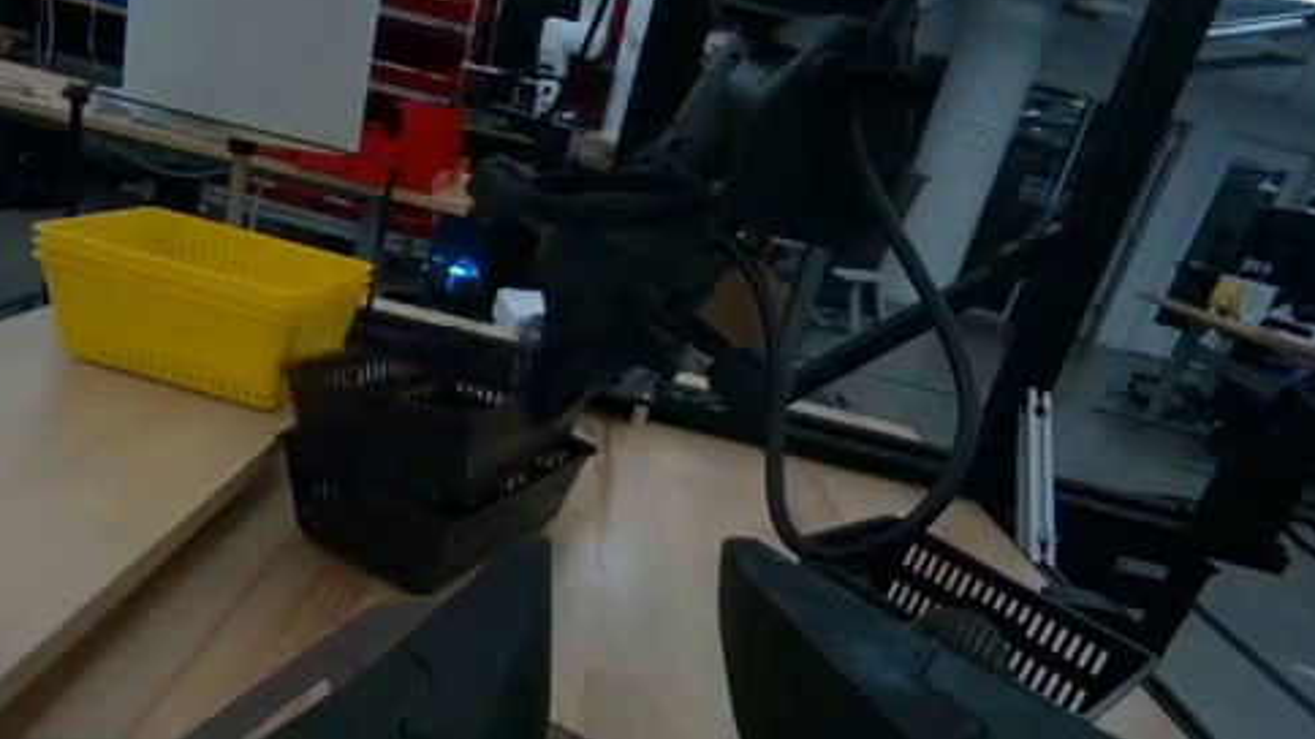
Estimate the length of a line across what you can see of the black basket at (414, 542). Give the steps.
Actual span ≈ 14.4 cm
Edges: (298, 512), (554, 517)
Span in pixels = sqrt((554 - 298)^2 + (517 - 512)^2) = 256 px
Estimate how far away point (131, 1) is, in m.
0.527
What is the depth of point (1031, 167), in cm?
406.9
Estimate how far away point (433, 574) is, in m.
0.415
